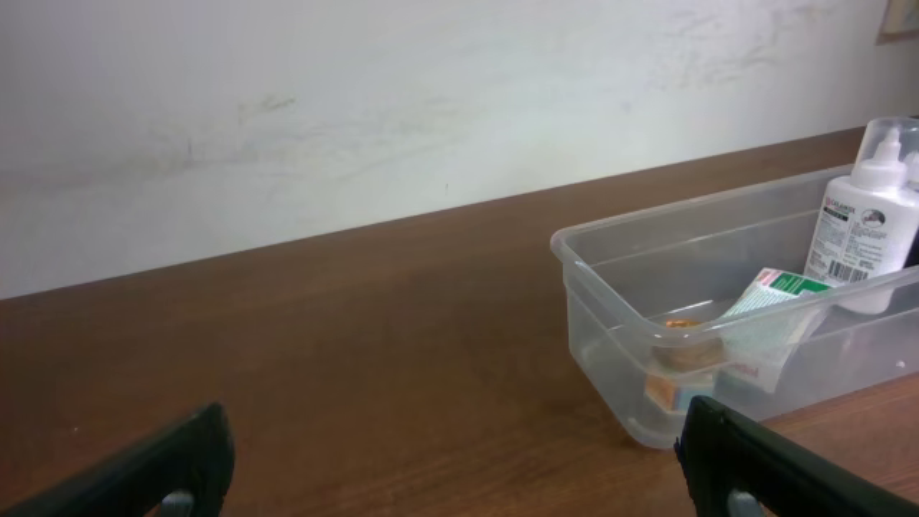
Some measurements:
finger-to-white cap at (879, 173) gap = 38.4 cm.
